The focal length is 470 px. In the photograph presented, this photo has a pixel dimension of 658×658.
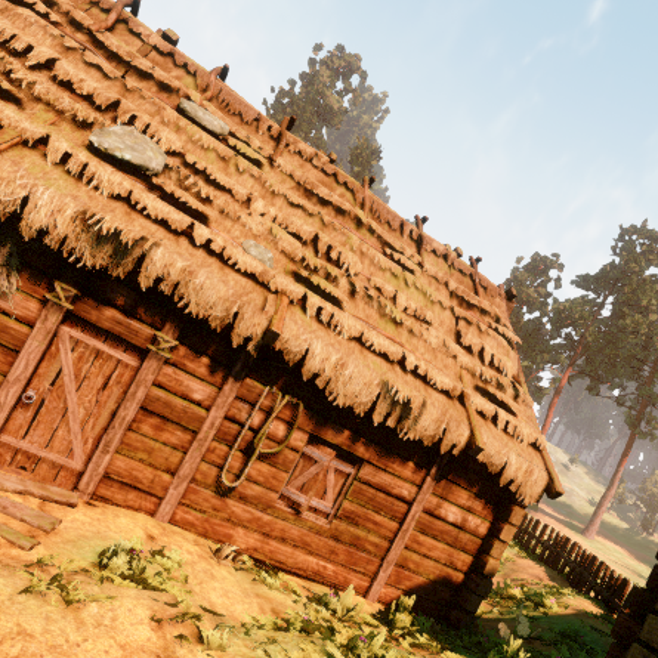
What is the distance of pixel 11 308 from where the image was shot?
633 centimetres

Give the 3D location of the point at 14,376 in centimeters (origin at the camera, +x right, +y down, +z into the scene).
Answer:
(-415, 65, 624)

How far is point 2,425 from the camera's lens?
6.22 meters

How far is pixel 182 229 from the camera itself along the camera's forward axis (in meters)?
7.06

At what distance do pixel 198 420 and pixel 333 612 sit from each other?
354 centimetres

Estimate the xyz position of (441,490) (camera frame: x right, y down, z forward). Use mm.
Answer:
(2090, 3011, 8464)

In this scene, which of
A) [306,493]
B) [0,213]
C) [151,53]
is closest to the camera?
[0,213]

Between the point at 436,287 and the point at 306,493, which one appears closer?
the point at 306,493

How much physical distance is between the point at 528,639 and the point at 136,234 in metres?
9.32

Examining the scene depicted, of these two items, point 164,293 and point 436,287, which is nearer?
point 164,293

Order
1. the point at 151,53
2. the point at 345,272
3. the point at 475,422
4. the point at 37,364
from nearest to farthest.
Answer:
the point at 37,364 < the point at 475,422 < the point at 345,272 < the point at 151,53

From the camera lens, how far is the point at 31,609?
322 cm

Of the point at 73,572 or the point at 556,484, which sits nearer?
the point at 73,572

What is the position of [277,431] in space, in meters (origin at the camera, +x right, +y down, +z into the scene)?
(-0.83, 1.67, 7.47)

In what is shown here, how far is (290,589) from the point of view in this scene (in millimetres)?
6713

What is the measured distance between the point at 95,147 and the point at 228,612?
649 centimetres

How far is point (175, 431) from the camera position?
6.97 meters

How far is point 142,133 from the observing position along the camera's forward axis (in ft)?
27.1

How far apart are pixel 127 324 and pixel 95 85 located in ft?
13.2

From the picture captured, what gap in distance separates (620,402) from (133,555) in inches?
2547

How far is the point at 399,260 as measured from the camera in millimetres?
11014

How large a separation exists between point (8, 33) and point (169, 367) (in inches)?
214

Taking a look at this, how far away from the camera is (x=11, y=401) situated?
6227 mm
